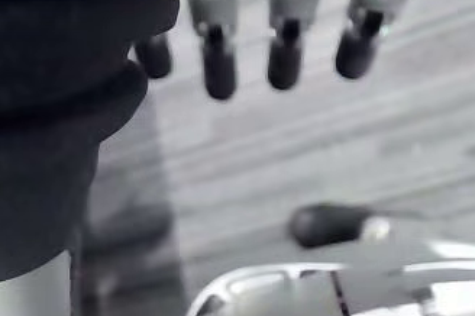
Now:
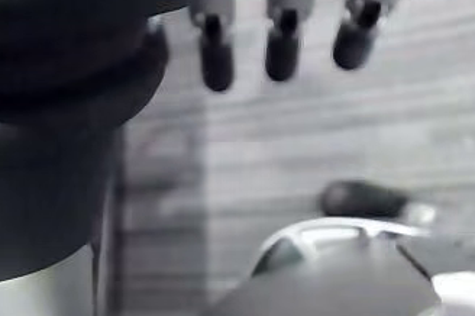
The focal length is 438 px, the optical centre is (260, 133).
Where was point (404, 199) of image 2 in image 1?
[366, 213]
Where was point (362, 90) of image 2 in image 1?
[308, 116]
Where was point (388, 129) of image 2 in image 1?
[341, 149]
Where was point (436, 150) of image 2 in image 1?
[388, 161]
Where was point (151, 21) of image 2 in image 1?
on the gripper
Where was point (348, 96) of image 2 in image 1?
[296, 123]
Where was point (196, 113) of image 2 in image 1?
[154, 164]
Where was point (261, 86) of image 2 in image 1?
[213, 127]
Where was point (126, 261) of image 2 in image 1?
out of view
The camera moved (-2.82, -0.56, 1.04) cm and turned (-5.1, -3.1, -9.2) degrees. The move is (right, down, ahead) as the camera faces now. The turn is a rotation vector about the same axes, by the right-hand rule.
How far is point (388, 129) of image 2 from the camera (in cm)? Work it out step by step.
Match in image 1: (341, 149)
Lens distortion: small
Without the rotation = (341, 149) rotated by (5.1, 3.1, 9.2) degrees = (365, 125)
Disparity in x = 365 − 388 = -23 px
Pixels from centre = 365 − 260 = 105 px
Depth = (focal length × move right − pixels from centre × move ahead) / disparity = (438 × (-2.82) − 105 × 1.04) / (-23) = (-1235.16 − 109.2) / (-23) = -1344.36 / (-23) = 58.5 cm
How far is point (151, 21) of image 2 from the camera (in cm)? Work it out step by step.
Match in image 1: it moves with the camera, so can't triangulate
Estimated depth ≈ 5.8 cm
